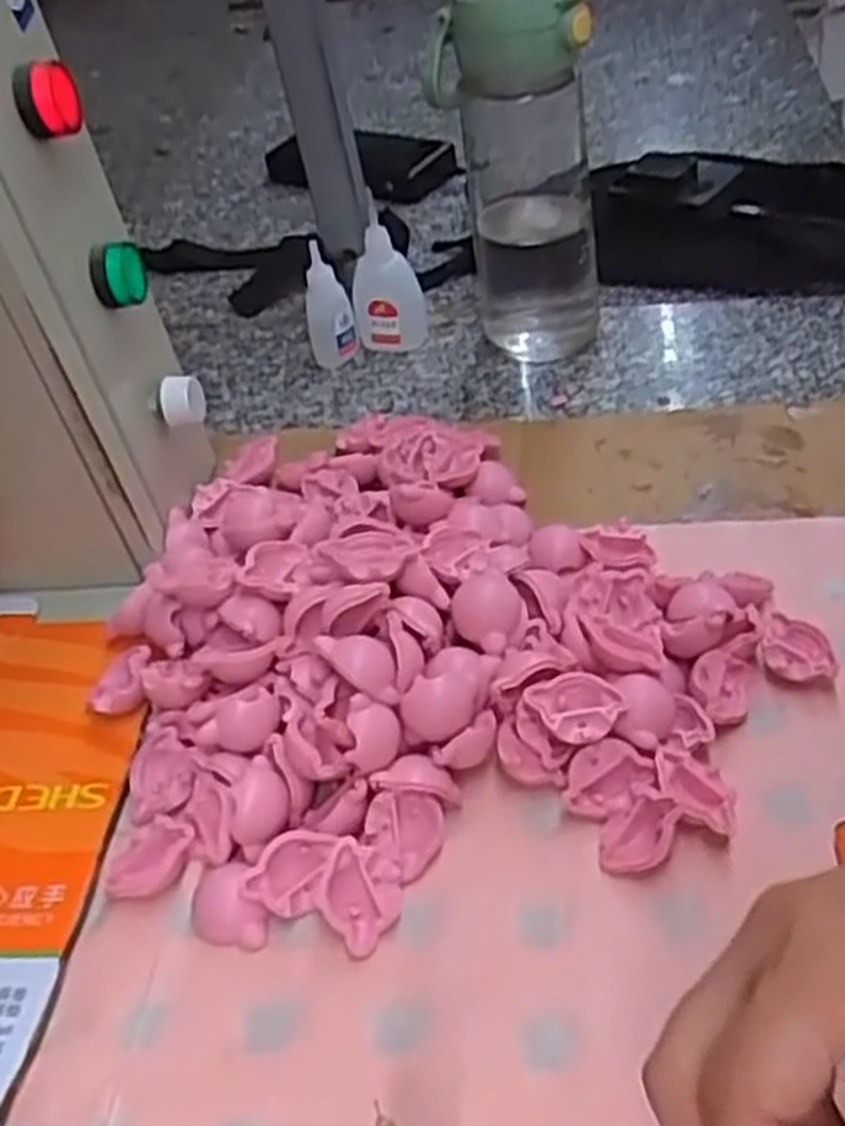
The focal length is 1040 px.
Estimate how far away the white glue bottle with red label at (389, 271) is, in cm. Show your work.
Opposite edges: (367, 188), (393, 352)
Real span ≈ 10.4 cm
Span in pixels = √((393 - 367)² + (352 - 188)²) = 166 px
Depth = focal length × real span / span in pixels = 1040 × 10.4 / 166 = 65.2 cm
